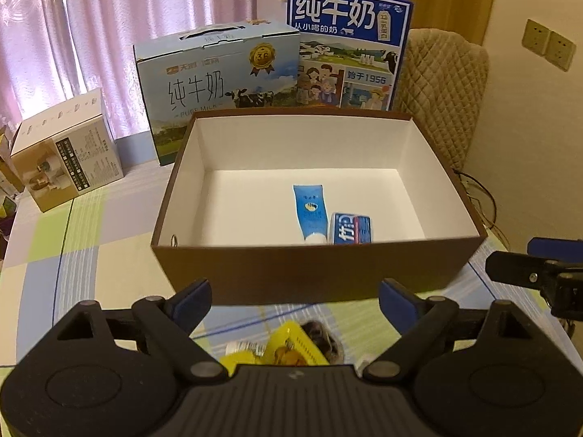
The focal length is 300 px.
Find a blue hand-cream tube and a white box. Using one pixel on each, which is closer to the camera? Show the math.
Blue hand-cream tube: pixel (309, 202), depth ≈ 44.8 cm
White box: pixel (63, 156), depth ≈ 37.6 cm
Compare the depths: 37.6 < 44.8
Closer to the camera: white box
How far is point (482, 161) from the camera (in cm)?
89.2
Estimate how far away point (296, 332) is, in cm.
26.9
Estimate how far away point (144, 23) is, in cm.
104.3
